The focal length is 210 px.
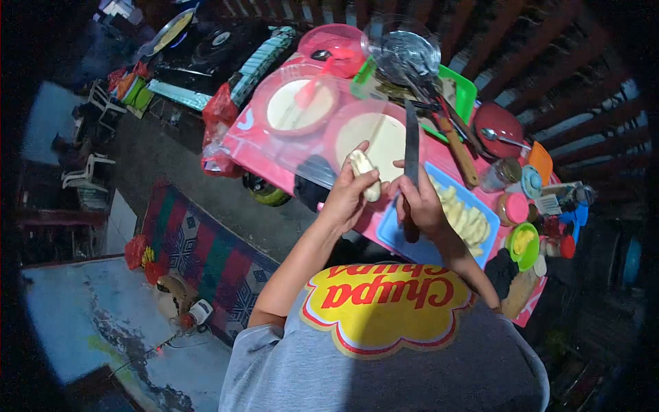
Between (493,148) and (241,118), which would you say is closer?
(493,148)

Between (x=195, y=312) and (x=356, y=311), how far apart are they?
5.289ft

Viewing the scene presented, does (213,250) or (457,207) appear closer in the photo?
(457,207)

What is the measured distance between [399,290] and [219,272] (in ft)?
4.848

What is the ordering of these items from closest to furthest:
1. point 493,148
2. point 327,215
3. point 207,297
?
point 327,215
point 493,148
point 207,297

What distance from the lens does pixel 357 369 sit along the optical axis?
14.5cm

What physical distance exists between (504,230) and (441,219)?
42.9 centimetres

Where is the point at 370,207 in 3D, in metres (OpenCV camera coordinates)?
(0.083, -0.017, 0.526)

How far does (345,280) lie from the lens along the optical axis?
25.3cm

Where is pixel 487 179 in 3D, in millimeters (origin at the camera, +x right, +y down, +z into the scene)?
(425, -98, 482)

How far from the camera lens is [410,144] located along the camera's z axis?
0.884 ft

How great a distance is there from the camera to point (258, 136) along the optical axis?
57.4cm

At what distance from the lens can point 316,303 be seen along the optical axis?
0.225 m

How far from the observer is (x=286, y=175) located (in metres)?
0.539

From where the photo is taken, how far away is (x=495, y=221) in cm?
47.6

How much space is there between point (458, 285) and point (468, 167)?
1.228ft

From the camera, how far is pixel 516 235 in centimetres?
45.1

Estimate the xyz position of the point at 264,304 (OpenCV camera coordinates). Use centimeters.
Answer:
(-12.0, 14.8, 31.0)

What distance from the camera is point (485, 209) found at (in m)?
0.488

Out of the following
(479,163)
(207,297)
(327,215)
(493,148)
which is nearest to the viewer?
(327,215)

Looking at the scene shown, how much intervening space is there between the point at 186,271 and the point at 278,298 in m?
1.556

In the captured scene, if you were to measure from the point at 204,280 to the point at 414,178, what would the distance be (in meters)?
1.627
